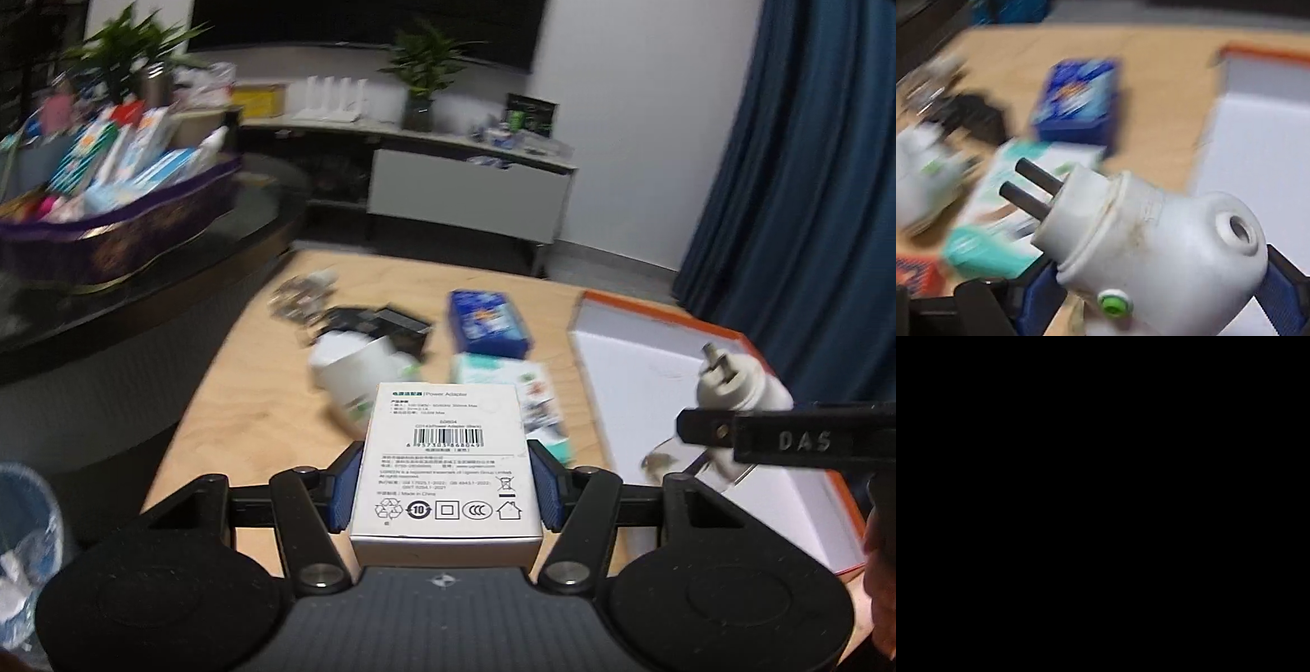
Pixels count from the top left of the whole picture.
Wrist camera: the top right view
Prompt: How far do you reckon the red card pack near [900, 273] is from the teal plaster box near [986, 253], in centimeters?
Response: They're about 6.3 centimeters apart.

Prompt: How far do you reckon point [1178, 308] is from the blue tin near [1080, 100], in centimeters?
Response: They're about 24.8 centimeters apart.

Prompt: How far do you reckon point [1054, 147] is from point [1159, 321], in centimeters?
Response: They're about 20.7 centimeters apart.

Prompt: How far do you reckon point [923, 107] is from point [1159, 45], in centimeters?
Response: They're about 23.4 centimeters apart.

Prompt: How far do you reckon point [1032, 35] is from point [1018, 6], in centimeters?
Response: They're about 81.1 centimeters apart.

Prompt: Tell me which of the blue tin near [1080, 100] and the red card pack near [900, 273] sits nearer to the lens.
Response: The red card pack is in front.

